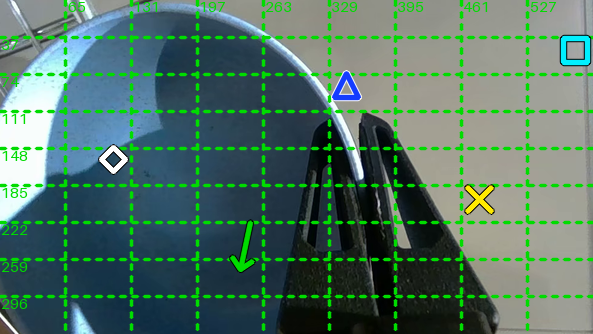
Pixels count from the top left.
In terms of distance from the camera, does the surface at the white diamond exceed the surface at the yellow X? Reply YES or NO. NO
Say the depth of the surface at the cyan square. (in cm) approximately 20.1 cm
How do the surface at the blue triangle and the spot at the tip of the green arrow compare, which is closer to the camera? the spot at the tip of the green arrow
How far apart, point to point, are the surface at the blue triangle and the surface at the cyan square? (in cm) approximately 13.2 cm
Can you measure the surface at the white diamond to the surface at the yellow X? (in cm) approximately 23.0 cm
